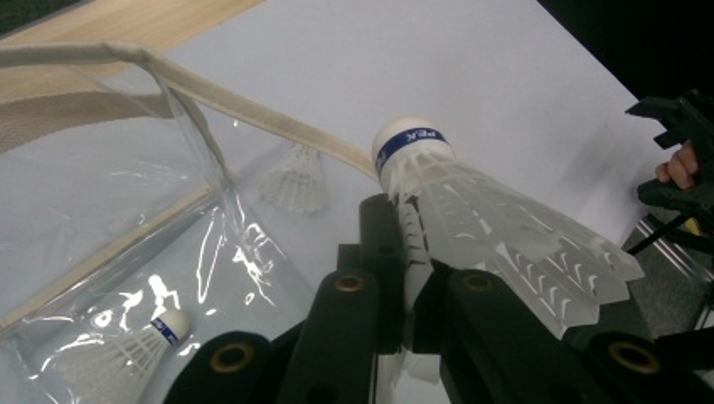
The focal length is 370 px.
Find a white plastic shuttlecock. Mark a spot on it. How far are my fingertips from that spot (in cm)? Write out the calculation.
Where the fingertips would meet: at (388, 226), depth ≈ 11.4 cm
White plastic shuttlecock: at (293, 182), depth ≈ 36.6 cm
Forward = object depth - fingertip depth = 36.6 - 11.4 = 25.2 cm
Right of the fingertips ≈ -7.3 cm
Down from the fingertips ≈ -2.7 cm
Straight-line distance = √(forward² + right² + down²) = √(25.2² + (-7.3)² + (-2.7)²) = 26.4 cm
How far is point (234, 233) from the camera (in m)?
0.339
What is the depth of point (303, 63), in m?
0.407
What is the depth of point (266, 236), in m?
0.345
